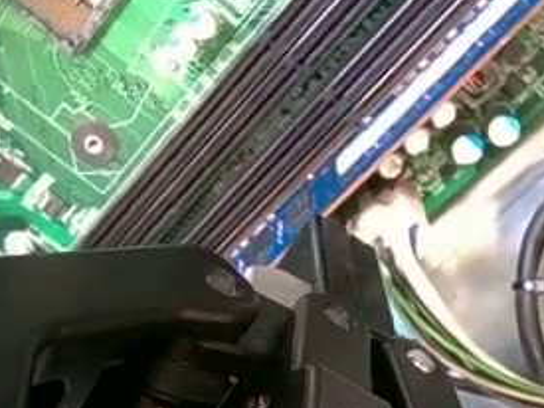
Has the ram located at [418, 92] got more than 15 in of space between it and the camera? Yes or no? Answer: no
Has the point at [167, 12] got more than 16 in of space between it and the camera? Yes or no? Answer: no
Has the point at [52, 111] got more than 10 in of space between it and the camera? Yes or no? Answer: no
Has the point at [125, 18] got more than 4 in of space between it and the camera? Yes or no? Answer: yes
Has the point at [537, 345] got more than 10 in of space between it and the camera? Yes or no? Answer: no
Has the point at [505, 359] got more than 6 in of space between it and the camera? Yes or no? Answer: yes
